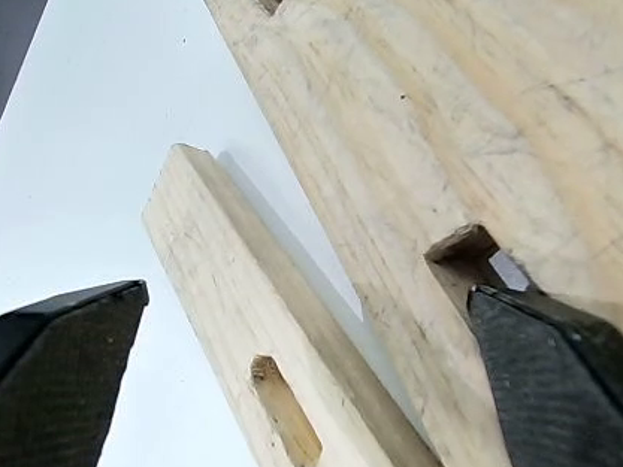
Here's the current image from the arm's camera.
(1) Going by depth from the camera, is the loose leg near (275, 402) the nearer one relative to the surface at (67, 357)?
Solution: No
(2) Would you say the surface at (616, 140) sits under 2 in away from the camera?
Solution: No
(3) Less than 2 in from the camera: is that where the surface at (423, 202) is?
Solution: No
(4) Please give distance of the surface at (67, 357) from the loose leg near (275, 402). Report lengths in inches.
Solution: Estimated: 2.4 in.
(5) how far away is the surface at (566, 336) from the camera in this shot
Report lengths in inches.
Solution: Around 2.5 in.
